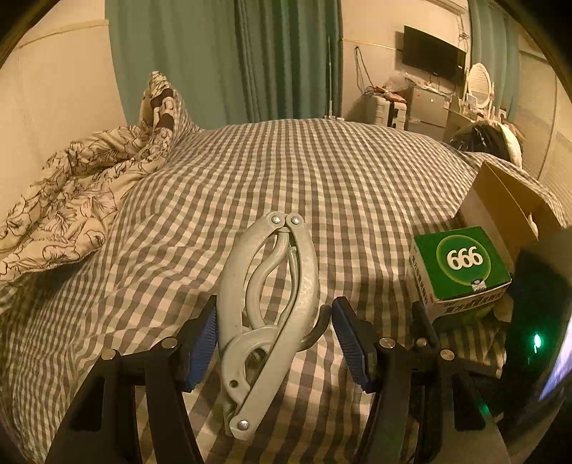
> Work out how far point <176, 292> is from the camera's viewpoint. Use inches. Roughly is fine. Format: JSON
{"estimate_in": 6}
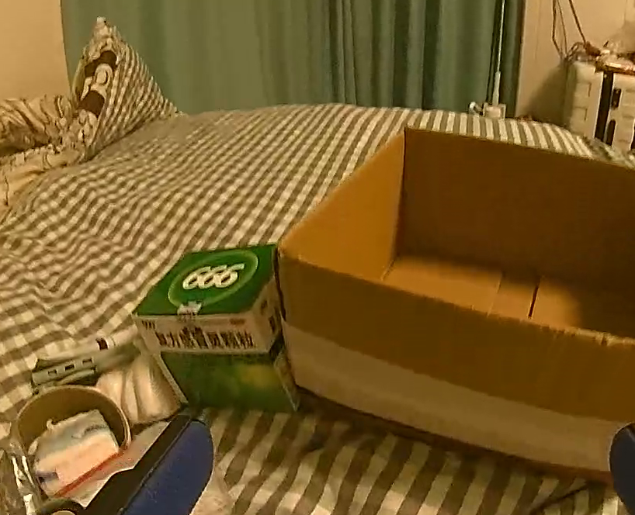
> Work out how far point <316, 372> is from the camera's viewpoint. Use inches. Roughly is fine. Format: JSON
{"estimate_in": 10}
